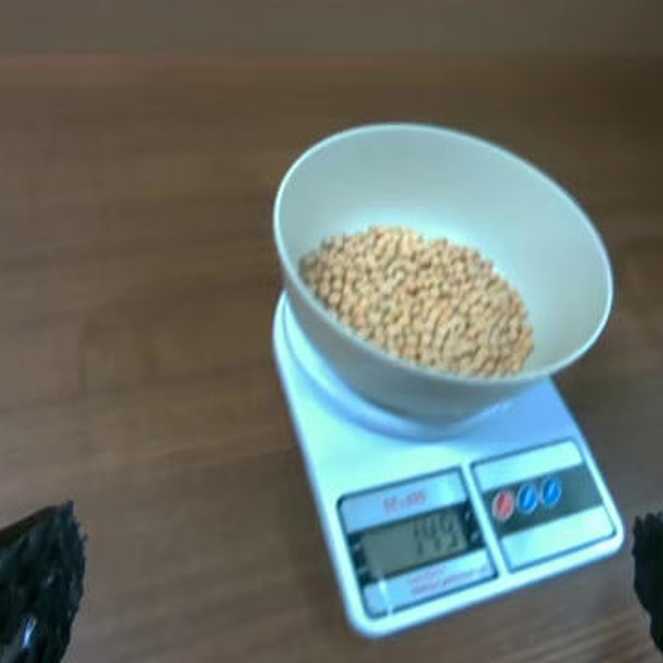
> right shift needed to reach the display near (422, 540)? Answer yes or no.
yes
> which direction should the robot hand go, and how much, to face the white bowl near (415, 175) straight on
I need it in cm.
I'd say 2.4 centimetres to the right and 0.1 centimetres up.
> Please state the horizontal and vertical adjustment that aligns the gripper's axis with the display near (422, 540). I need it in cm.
To center the display near (422, 540) on the tool axis, the gripper moves 2.4 centimetres to the right and 14.0 centimetres down.
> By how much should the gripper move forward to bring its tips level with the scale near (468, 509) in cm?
Estimated 15.6 centimetres.
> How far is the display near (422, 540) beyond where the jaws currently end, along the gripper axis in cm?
14.0 centimetres or so.
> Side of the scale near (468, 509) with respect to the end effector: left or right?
That's right.
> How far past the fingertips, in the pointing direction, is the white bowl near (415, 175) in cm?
The white bowl near (415, 175): 28.4 centimetres.
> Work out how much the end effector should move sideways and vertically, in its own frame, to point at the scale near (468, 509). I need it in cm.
To line the gripper up with the scale near (468, 509) in its own frame, it should move 4.7 centimetres to the right and 13.6 centimetres down.
